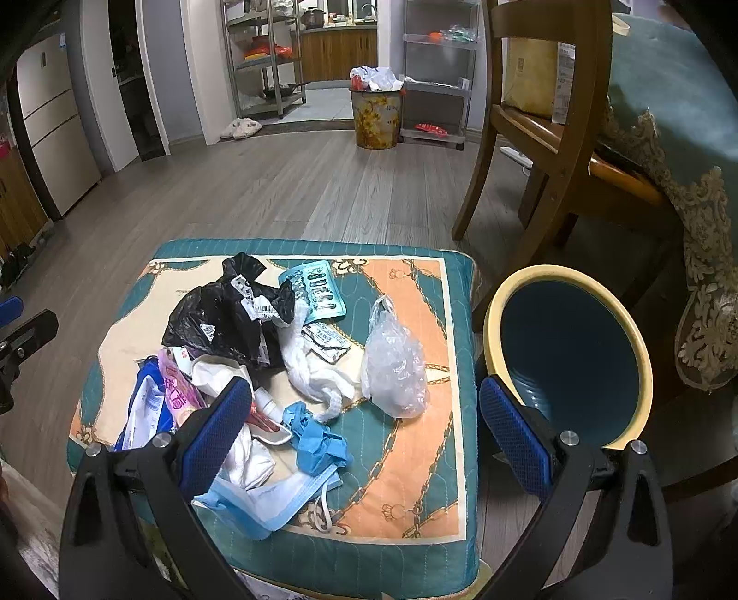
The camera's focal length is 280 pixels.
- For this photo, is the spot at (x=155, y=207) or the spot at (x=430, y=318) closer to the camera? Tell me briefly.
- The spot at (x=430, y=318).
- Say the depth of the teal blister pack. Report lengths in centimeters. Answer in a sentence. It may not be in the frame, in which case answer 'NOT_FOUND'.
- That's 33.3 centimetres.
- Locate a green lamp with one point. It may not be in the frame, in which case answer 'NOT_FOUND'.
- NOT_FOUND
